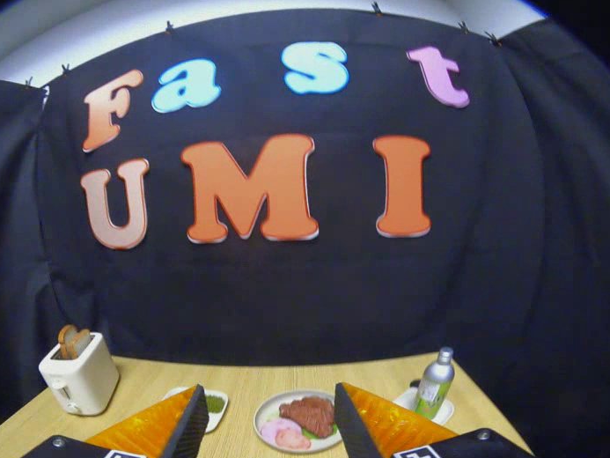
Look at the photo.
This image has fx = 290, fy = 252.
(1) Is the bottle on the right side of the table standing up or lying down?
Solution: Standing upright
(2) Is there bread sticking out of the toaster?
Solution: Yes, slices of bread are sticking out of the top of the toaster.
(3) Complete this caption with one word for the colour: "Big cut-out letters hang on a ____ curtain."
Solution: Black
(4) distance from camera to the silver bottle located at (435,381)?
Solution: 0.424 m
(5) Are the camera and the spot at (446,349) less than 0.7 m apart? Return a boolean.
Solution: true
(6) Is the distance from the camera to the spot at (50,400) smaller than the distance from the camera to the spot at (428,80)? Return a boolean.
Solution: true
